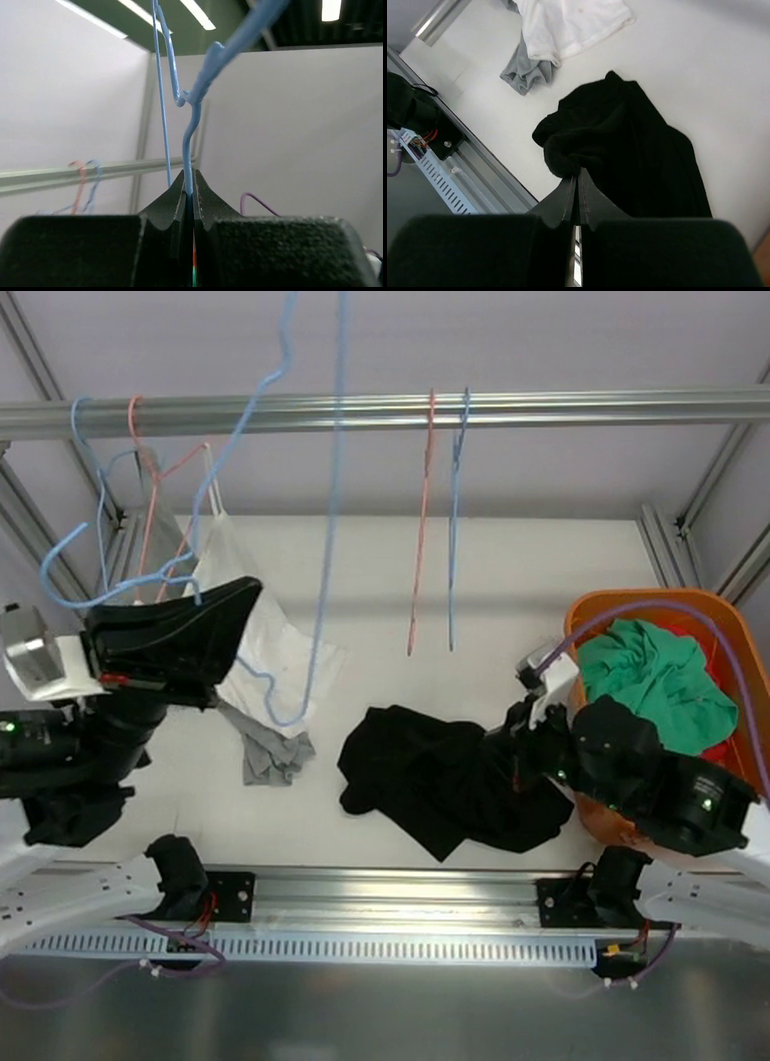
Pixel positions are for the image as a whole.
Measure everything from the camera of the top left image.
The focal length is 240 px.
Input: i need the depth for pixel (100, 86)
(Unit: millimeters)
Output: 855 millimeters
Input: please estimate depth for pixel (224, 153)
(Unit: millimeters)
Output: 906 millimeters
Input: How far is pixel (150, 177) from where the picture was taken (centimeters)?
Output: 111.2 centimeters
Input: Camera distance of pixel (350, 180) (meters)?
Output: 0.712 meters
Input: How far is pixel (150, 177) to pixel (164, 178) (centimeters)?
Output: 8.3 centimeters
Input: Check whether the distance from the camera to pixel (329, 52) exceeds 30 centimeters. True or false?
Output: True
